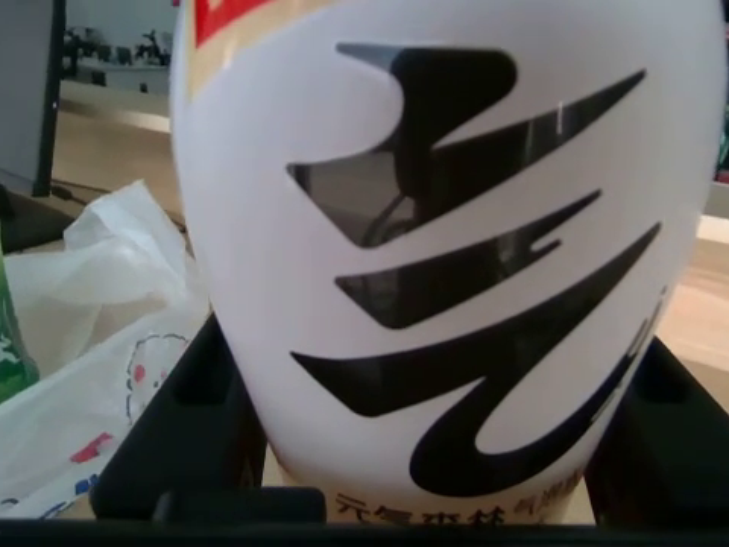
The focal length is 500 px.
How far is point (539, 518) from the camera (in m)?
0.08
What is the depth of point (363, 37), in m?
0.05
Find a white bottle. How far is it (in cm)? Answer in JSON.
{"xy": [445, 152], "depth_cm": 5.1}
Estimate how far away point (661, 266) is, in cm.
6.2
